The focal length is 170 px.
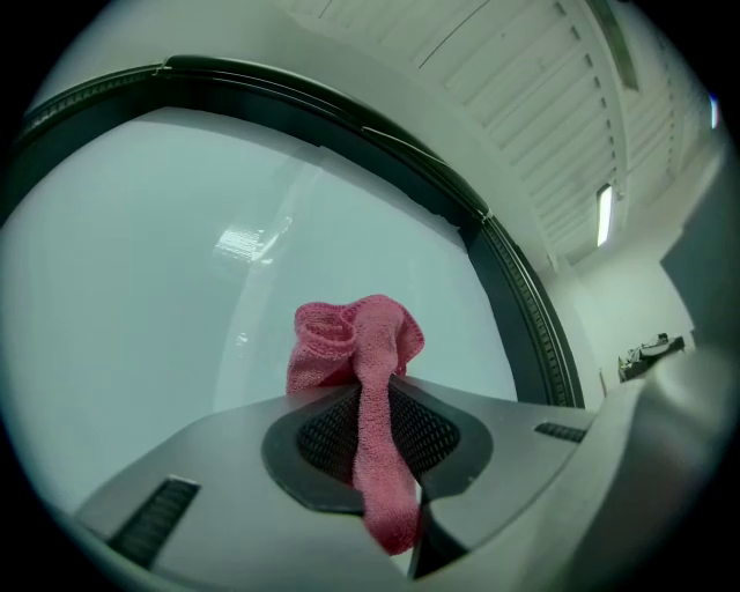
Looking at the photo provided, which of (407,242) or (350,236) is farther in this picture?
(407,242)

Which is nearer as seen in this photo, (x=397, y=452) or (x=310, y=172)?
(x=397, y=452)

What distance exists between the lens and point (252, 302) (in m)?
0.10

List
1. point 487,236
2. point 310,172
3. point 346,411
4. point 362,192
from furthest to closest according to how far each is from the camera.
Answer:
point 487,236, point 362,192, point 310,172, point 346,411

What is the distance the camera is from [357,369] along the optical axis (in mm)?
99

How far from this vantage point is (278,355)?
98 mm

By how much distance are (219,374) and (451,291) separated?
287 mm

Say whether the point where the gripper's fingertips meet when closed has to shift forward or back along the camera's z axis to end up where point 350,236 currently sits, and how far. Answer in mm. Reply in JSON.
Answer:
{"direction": "forward", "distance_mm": 82}

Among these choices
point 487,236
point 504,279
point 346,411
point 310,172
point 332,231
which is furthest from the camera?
point 487,236

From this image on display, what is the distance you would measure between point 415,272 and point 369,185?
0.640 ft

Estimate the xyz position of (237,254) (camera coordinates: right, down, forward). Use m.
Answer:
(-0.100, -0.029, 0.112)

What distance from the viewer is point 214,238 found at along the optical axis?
0.11 m

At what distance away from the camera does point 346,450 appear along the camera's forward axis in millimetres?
76

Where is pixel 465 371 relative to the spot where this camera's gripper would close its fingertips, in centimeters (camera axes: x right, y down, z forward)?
(10.8, 4.4, 7.8)

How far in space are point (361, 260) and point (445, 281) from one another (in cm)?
15.8

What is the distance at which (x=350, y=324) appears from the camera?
107mm

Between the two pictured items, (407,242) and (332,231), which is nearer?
(332,231)

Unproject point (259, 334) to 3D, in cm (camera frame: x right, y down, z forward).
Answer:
(-7.0, 2.6, 9.7)

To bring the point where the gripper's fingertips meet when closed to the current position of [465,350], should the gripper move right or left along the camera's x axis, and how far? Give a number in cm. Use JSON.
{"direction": "right", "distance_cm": 11.8}

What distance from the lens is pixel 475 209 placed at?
38.9 cm

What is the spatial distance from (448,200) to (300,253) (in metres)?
0.41

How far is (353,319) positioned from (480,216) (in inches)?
18.37

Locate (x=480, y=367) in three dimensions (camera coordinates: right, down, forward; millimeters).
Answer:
(154, 105, 211)

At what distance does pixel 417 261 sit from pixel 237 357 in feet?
0.77

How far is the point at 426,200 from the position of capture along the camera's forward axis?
0.39 meters

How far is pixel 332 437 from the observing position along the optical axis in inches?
2.64

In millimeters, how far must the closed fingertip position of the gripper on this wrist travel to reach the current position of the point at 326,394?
42
